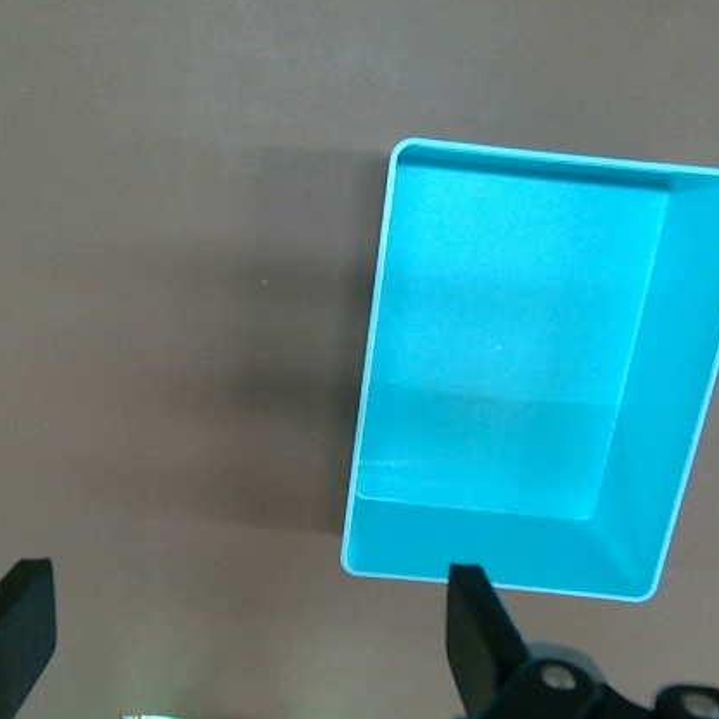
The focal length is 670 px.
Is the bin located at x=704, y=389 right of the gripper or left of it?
Right.
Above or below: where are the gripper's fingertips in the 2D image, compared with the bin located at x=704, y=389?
Below.
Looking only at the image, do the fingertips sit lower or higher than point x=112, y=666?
Higher.
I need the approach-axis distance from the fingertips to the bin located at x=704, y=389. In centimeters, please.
29.2 centimetres.
